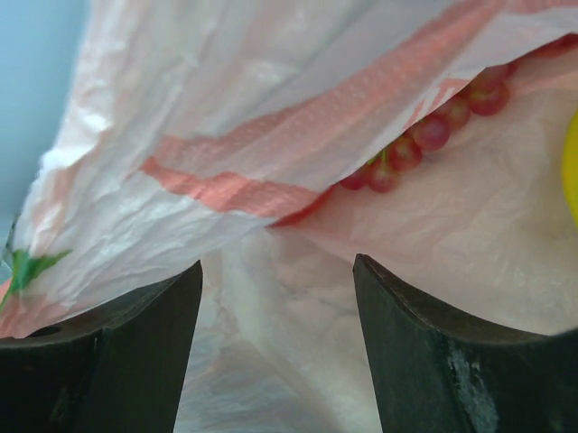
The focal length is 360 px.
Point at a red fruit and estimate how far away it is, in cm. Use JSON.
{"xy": [484, 103], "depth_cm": 18.8}
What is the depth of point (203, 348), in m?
0.278
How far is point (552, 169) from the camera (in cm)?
17.1
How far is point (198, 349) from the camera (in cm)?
28.1
